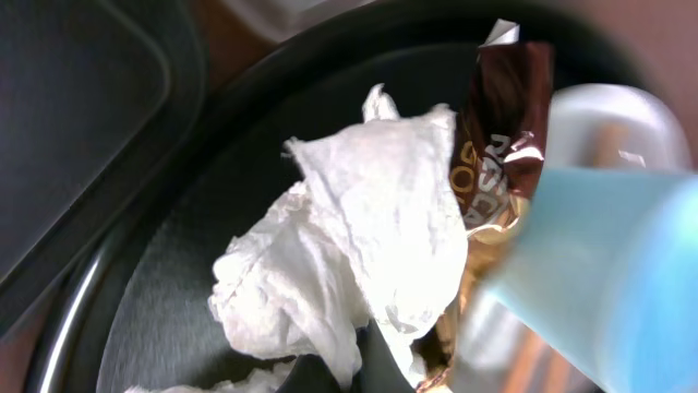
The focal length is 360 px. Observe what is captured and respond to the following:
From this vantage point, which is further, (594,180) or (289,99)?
(289,99)

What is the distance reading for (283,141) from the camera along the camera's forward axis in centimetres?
14.6

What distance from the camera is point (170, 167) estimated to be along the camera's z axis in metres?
0.13

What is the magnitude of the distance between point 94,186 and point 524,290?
15.4cm

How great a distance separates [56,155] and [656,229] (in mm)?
186

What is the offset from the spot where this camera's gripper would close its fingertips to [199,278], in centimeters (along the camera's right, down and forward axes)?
(-6.0, -0.1, 4.7)

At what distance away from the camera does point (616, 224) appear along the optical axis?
0.344ft

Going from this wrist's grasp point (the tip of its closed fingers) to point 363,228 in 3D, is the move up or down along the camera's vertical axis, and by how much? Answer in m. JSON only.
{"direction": "up", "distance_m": 0.026}

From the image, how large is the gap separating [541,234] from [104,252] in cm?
15.2

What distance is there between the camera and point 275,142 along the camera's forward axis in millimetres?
145

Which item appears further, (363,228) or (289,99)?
(289,99)

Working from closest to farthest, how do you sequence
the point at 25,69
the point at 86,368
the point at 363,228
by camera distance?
the point at 363,228
the point at 25,69
the point at 86,368

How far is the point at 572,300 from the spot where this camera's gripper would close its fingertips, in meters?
0.07

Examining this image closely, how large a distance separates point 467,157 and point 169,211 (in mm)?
108

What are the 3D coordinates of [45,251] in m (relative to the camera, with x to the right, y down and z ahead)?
(-0.103, 0.018, 0.119)

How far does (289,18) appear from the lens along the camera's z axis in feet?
0.45

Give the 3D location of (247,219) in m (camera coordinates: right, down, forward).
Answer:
(-0.042, 0.009, 0.146)

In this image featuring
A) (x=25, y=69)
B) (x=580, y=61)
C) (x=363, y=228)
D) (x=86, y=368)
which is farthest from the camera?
(x=580, y=61)

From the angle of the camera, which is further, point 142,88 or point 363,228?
point 142,88

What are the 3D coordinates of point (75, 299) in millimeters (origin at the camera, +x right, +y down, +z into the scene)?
(-96, 36, 123)

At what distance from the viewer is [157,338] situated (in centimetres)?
14.0

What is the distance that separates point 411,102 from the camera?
167 millimetres

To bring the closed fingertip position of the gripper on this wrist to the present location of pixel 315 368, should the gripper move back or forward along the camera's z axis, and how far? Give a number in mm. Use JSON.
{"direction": "back", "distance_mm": 33}

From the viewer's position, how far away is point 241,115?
13.5 centimetres

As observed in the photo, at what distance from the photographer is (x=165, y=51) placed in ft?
0.40

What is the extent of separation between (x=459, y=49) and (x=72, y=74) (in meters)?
0.16

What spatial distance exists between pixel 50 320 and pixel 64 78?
3.26 inches
